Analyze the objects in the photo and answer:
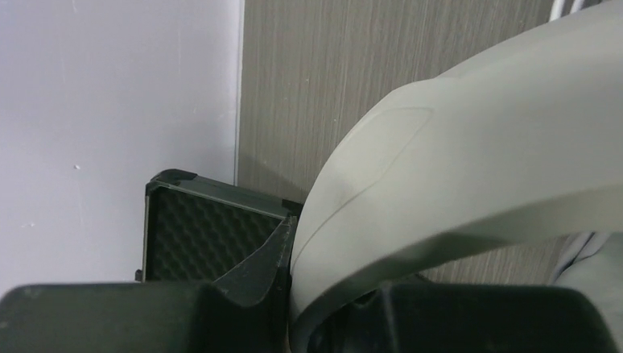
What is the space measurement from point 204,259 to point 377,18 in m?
0.383

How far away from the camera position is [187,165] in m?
0.575

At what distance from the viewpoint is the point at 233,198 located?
16.75 inches

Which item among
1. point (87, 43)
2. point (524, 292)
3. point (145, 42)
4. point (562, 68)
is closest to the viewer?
point (524, 292)

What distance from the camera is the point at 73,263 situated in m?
0.487

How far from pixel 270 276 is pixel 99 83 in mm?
472

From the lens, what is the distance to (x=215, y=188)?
433 millimetres

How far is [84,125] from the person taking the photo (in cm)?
44.8

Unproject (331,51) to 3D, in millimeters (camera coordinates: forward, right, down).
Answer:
(432, 25, -154)

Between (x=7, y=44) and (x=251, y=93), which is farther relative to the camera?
(x=251, y=93)

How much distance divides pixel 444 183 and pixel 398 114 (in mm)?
24

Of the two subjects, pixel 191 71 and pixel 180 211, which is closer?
pixel 180 211

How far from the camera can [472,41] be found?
320 mm

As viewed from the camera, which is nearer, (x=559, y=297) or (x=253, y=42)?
(x=559, y=297)

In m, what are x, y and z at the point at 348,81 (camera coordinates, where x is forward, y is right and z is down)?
(0.422, 0.045, -0.114)

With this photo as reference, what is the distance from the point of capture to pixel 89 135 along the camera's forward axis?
0.457 meters

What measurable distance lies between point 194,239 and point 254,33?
1.026ft

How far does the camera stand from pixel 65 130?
0.435 meters

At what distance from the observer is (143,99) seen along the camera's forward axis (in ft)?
1.619

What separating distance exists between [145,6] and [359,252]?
0.513 m

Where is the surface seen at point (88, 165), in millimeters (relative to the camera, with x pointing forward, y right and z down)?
(465, -297, -14)

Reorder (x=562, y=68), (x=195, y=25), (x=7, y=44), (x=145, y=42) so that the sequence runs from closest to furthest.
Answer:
(x=562, y=68), (x=7, y=44), (x=145, y=42), (x=195, y=25)

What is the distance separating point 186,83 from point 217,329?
547mm
